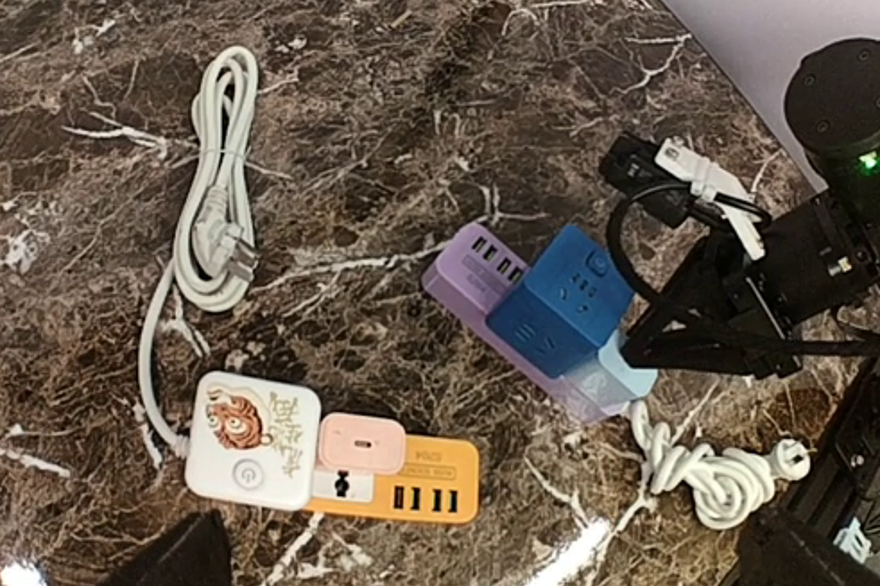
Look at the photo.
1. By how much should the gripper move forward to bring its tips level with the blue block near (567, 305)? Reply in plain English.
Around 22.8cm to go.
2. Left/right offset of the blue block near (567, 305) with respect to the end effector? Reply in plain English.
It's 4.6cm to the right.
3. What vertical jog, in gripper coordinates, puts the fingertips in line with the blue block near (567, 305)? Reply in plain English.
You'd move 8.9cm down.
